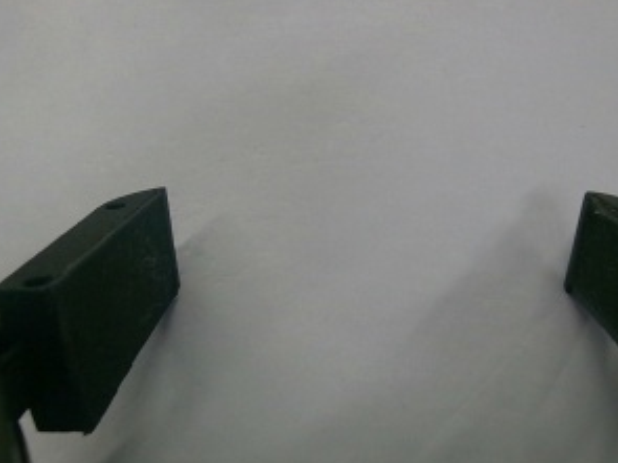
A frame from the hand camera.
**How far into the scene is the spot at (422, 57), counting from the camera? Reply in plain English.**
The camera's distance to the spot at (422, 57) comes out to 12.8 centimetres.

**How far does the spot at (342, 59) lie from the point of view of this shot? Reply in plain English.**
From the viewpoint of this photo, the spot at (342, 59) is 12.9 centimetres away.

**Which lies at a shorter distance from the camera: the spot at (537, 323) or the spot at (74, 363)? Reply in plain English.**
In the comparison between the spot at (537, 323) and the spot at (74, 363), the closer to the camera is the spot at (74, 363).

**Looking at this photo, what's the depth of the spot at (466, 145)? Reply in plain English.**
Relative to the camera, the spot at (466, 145) sits at a depth of 11.5 centimetres.

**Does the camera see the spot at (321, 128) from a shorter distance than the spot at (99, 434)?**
no

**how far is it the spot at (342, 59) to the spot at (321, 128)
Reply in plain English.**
Taking depth into account, the spot at (342, 59) and the spot at (321, 128) are 2.5 centimetres apart.

